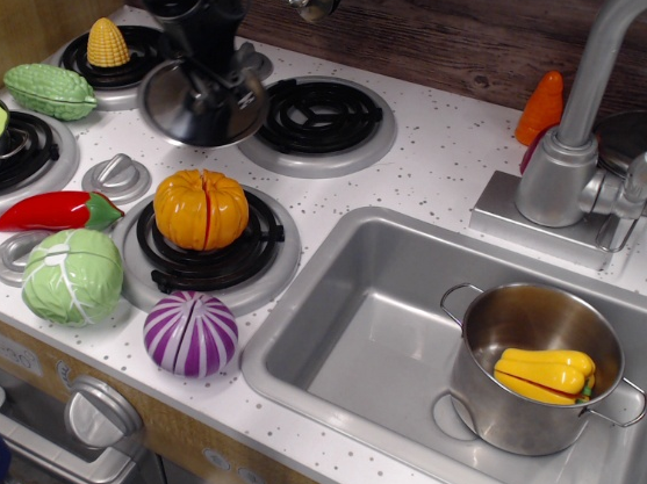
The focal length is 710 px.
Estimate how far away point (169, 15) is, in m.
0.421
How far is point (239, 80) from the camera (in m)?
0.453
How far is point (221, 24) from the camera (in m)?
0.460
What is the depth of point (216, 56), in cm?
46.1
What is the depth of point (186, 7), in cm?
42.1
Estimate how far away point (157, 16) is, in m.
0.425
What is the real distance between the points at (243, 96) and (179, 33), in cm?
5.9
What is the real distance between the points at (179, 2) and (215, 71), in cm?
5.1
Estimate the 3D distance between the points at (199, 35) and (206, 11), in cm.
1.8
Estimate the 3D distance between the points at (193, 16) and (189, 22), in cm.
0.4
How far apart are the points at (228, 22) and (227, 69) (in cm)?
3.3
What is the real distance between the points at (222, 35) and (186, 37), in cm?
3.0
